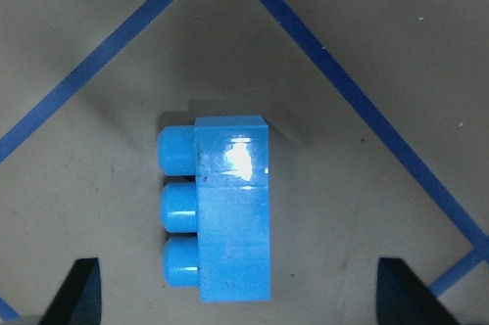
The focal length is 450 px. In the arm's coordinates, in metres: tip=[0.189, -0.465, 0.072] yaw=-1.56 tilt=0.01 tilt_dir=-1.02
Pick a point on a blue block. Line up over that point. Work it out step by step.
Blue block: pixel (221, 207)
Where the gripper would land: (230, 205)
Offset right in the picture ≈ -0.005 m
Offset up in the picture ≈ -0.001 m
Picture right, in the arm's axes = (cos(yaw), sin(yaw)) = (cos(-1.56), sin(-1.56)) = (0.011, -1.000)
Picture up, in the arm's axes = (-sin(yaw), cos(yaw)) = (1.000, 0.011)
Move = offset right × picture right + offset up × picture up = -0.005 × (0.011, -1.000) + (-0.001) × (1.000, 0.011) = (-0.001, 0.005) m
New position = tip + move = (0.189, -0.465) + (-0.001, 0.005) = (0.188, -0.460) m
Length of the move = √((-0.001)² + 0.005²) = 0.005 m
Lined up before moving (within 0.02 m)? 0.005 < 0.02, so yes
